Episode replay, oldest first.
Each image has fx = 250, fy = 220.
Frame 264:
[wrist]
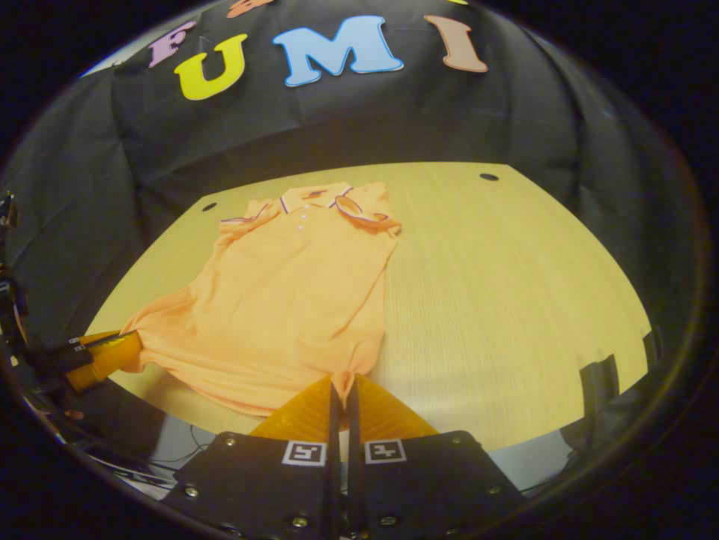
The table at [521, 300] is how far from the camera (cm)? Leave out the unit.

25.3

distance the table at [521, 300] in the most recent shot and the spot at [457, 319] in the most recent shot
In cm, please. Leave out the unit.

9.8

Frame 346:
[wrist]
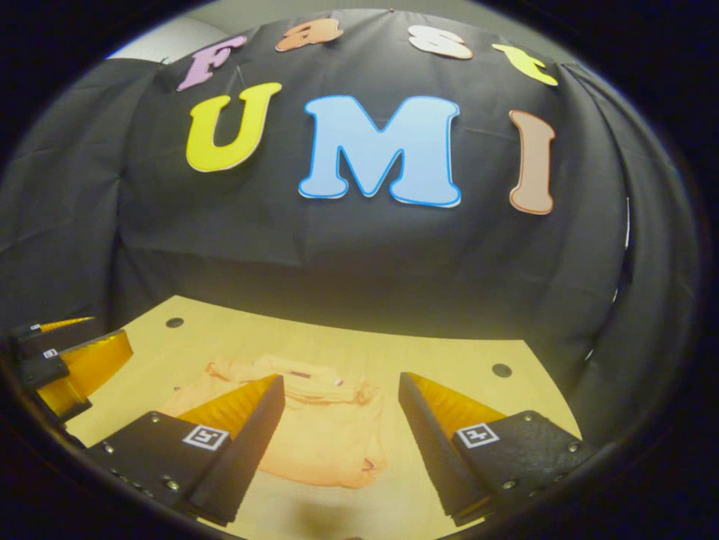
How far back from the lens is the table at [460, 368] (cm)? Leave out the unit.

45.0

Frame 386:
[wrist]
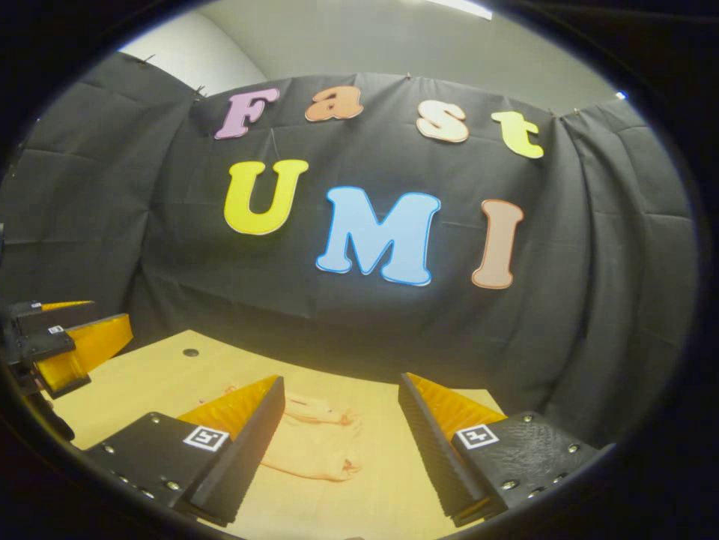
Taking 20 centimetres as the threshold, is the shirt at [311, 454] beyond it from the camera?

yes

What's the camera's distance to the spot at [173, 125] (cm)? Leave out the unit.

66.3

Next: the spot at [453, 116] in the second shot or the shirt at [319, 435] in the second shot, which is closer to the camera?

shirt at [319, 435] in the second shot

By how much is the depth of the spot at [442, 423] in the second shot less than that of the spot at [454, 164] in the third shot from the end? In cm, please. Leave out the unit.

54.3

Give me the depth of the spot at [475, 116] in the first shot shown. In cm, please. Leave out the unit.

51.6

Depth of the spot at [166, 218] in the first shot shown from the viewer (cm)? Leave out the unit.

77.4

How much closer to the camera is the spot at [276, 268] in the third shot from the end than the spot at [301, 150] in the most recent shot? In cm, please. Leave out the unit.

38.4

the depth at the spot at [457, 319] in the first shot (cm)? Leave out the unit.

24.9

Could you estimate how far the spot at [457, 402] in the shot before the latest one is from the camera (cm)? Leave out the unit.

10.0

